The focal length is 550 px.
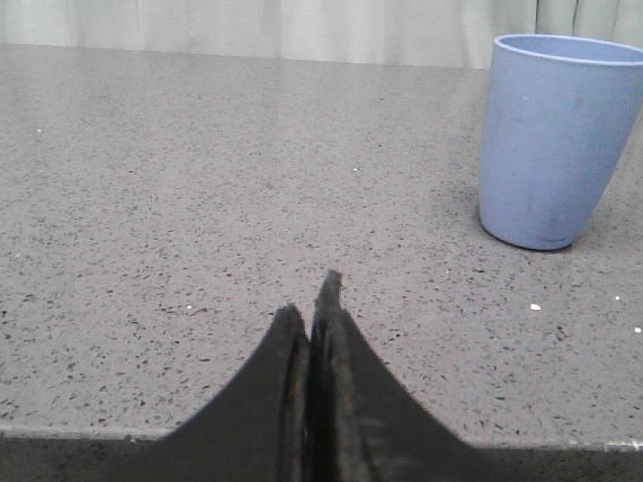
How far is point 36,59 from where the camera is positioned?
25.88 inches

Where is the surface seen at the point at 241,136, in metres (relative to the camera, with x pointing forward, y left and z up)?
(0.457, 0.067, 0.087)

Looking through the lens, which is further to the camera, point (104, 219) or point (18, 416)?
point (104, 219)

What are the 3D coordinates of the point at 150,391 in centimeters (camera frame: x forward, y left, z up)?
(20.3, 6.2, -5.4)

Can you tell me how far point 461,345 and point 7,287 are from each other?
0.204m

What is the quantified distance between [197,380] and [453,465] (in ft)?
0.528

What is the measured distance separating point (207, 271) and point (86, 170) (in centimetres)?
15.9

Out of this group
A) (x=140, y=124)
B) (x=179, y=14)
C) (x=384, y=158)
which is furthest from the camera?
(x=179, y=14)

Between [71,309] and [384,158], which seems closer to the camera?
[71,309]

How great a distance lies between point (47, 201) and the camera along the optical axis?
33.2 centimetres

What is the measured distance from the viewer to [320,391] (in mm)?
96

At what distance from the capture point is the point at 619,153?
0.283 meters

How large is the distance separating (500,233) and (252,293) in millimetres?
148

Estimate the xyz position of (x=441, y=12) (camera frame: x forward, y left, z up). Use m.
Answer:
(0.725, -0.159, 0.301)

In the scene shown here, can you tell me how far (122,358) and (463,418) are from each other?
130 mm

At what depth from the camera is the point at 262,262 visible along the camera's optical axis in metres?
0.284

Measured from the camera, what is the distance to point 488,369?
0.734ft

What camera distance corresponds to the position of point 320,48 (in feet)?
2.441

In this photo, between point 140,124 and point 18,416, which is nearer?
point 18,416

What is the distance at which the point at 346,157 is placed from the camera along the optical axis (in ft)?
1.404

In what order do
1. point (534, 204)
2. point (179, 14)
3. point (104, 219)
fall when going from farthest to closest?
point (179, 14)
point (104, 219)
point (534, 204)

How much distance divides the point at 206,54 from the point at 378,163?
42.4cm

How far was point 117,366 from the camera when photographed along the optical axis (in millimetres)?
214
